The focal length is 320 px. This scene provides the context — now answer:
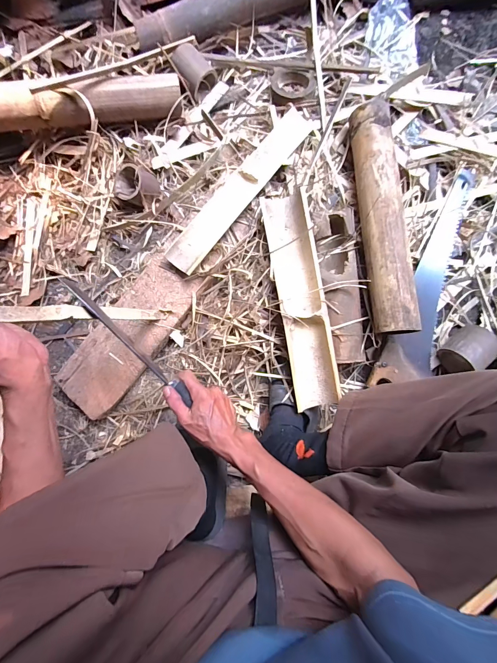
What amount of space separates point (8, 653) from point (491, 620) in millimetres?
364

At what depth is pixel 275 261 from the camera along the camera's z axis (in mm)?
576

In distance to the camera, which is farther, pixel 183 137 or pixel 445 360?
pixel 183 137

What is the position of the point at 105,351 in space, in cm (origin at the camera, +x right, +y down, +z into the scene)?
(-28.3, 4.0, 63.1)

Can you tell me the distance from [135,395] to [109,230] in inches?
13.81

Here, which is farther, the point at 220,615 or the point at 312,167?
the point at 312,167

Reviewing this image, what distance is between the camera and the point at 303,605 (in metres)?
0.328

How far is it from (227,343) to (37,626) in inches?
19.48

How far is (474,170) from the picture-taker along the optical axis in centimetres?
62.2

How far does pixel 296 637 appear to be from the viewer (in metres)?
0.290

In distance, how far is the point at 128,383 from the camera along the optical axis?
0.642m

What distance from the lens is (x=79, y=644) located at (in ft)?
0.553

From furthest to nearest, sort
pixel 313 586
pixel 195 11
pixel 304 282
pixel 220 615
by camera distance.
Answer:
pixel 195 11 > pixel 304 282 > pixel 313 586 > pixel 220 615

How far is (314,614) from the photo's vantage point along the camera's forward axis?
31.9 cm

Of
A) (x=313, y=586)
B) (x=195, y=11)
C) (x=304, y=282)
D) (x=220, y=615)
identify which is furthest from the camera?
(x=195, y=11)

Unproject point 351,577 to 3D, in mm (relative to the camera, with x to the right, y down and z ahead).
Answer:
(108, 256, 333)

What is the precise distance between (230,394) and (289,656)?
0.426m

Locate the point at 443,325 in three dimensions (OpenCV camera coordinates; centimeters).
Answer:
(40.0, -1.3, 65.5)

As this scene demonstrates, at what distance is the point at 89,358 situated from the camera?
0.619 m

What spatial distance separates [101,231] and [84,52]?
0.430m

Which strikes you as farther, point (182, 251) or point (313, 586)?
point (182, 251)

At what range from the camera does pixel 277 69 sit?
674 millimetres

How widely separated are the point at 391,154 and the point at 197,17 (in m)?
0.500
